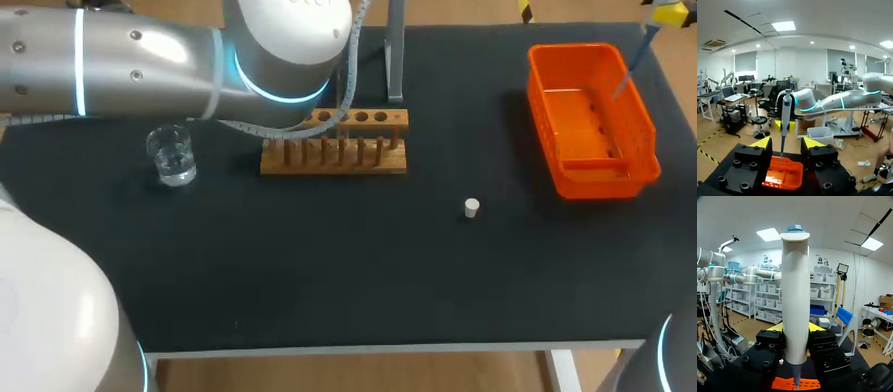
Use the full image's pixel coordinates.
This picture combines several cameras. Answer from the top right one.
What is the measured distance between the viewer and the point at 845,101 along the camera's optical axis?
1.559 feet

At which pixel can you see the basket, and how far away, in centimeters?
(783, 173), 41.9 centimeters

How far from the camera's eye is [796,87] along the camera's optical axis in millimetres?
4694

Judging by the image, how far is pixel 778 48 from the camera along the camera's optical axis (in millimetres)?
4711

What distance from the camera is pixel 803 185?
13.78 inches

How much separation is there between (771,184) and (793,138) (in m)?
1.68

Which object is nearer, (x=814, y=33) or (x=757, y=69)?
(x=814, y=33)

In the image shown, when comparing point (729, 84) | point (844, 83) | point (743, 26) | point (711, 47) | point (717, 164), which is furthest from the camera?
point (729, 84)

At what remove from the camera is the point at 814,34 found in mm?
2944

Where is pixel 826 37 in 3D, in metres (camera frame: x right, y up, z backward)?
(1.105, 2.063, -2.912)

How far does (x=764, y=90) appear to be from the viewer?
3.80 meters

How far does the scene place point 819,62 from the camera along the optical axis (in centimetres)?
470.9

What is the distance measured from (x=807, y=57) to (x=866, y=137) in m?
4.20

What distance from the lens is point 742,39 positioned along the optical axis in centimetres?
300.3

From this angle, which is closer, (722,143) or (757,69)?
(722,143)

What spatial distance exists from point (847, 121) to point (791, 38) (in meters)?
3.18

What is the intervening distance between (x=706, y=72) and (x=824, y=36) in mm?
5234

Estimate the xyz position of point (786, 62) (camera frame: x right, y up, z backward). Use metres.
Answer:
(-0.398, 1.753, -4.737)

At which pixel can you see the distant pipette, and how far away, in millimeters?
(785, 118), 292 millimeters
